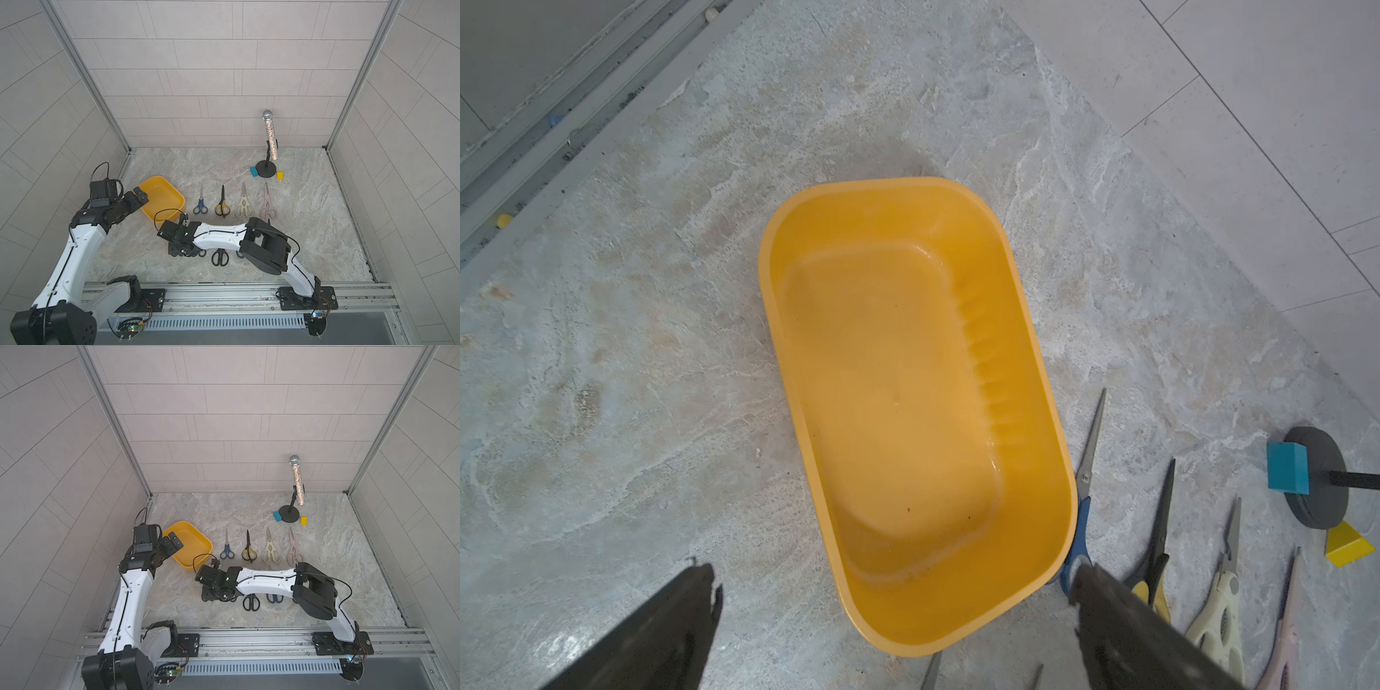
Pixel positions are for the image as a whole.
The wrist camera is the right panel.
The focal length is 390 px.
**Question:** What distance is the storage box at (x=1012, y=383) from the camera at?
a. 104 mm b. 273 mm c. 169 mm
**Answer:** b

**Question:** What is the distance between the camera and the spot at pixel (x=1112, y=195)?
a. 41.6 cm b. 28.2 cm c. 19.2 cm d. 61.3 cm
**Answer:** a

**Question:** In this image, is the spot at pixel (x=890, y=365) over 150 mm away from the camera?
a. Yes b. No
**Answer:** a

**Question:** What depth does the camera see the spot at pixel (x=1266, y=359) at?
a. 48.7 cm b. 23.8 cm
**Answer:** a

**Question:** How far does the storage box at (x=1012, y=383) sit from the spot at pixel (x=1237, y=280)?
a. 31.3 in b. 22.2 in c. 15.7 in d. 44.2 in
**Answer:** c

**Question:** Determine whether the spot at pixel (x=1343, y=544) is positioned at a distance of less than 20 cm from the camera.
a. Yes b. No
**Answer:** b

